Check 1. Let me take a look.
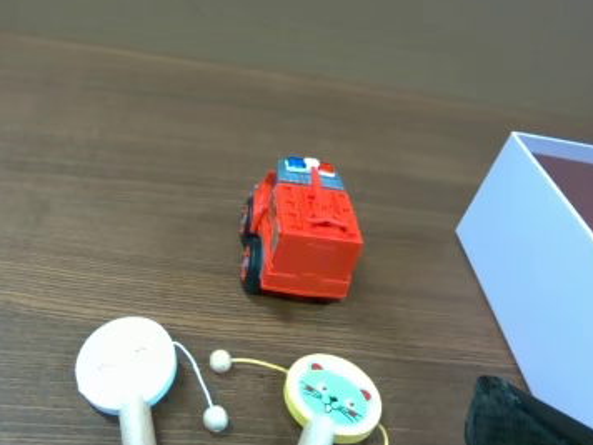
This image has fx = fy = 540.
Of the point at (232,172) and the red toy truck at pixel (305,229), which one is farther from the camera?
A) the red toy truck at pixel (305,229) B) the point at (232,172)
B) the point at (232,172)
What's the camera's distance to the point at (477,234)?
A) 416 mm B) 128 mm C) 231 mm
A) 416 mm
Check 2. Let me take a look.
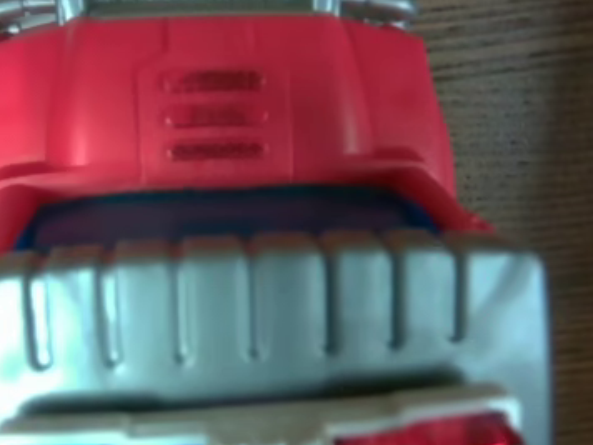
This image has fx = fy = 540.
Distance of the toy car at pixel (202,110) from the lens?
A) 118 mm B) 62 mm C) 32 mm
B) 62 mm
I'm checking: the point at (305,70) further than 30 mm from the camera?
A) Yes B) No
A) Yes
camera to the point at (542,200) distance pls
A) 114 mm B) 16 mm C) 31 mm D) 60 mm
A) 114 mm
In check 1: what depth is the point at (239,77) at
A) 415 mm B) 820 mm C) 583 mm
C) 583 mm
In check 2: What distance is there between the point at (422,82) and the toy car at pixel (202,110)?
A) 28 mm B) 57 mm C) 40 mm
A) 28 mm
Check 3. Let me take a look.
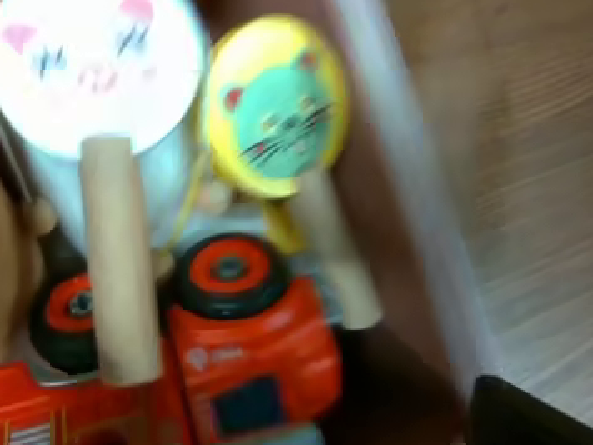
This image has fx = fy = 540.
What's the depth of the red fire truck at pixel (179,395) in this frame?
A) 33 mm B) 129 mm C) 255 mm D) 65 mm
B) 129 mm
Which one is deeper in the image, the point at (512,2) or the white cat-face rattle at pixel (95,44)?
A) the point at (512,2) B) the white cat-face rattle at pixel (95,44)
A) the point at (512,2)
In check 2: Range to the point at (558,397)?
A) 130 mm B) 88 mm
A) 130 mm
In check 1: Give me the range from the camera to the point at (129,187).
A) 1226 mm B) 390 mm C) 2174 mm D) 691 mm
B) 390 mm
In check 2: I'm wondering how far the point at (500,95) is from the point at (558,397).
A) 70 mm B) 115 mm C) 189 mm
A) 70 mm
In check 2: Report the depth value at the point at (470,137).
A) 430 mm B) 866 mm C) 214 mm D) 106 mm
D) 106 mm
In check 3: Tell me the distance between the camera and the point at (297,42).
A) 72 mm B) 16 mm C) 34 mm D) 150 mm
D) 150 mm
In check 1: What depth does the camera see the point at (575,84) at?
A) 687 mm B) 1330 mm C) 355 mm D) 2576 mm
A) 687 mm
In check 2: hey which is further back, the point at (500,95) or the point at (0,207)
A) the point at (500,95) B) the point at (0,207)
A) the point at (500,95)
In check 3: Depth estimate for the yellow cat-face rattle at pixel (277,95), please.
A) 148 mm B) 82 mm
A) 148 mm
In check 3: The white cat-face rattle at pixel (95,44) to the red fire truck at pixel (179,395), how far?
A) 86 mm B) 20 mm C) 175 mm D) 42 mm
A) 86 mm
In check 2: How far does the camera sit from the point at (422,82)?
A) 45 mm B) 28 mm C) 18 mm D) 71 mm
D) 71 mm
